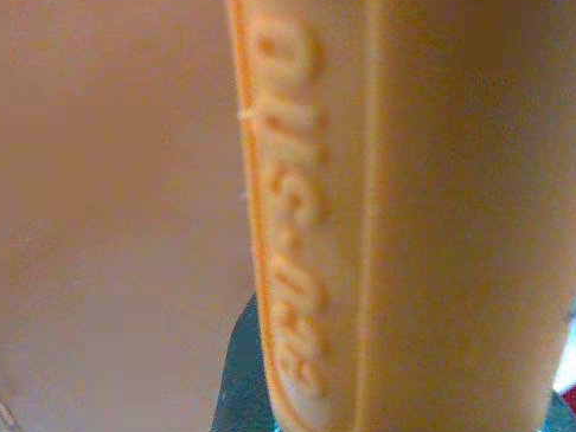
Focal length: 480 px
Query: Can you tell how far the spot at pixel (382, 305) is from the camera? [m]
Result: 0.058 m
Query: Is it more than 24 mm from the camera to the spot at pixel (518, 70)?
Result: yes
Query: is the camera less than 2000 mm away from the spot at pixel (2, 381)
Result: yes
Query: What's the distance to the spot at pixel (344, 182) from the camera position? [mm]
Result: 54 mm
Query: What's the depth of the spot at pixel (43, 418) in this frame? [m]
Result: 0.928 m
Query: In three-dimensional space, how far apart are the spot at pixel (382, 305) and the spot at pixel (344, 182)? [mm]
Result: 16 mm
